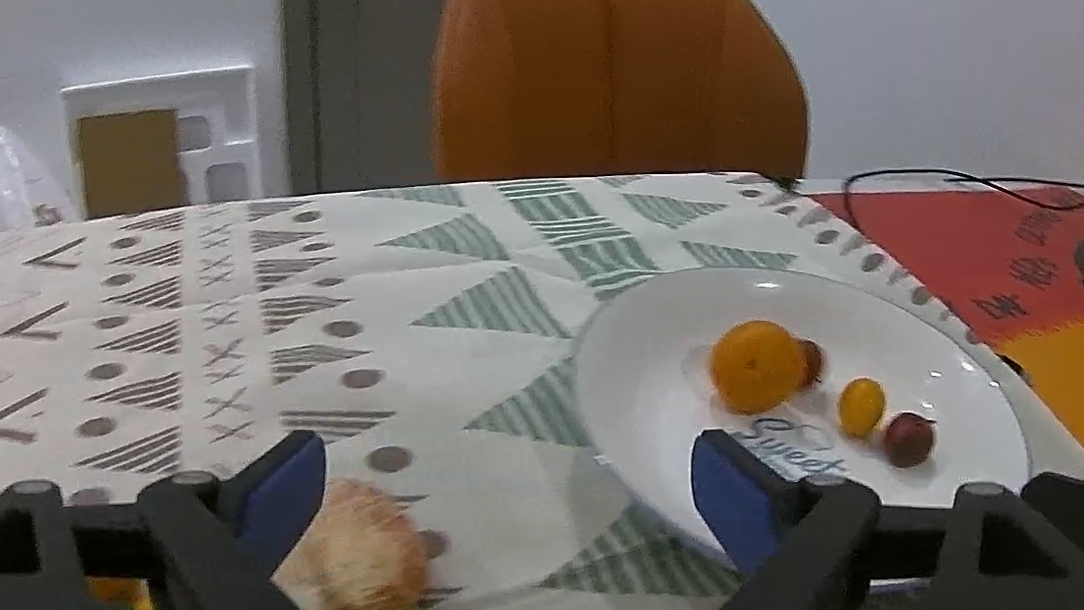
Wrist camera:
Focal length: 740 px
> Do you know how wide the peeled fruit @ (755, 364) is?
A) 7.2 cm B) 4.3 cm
B
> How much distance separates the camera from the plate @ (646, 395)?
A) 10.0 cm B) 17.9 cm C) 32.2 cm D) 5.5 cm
C
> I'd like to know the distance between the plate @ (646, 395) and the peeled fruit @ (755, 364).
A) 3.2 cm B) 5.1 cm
B
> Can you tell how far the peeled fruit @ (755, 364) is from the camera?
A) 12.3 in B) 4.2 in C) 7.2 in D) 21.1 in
A
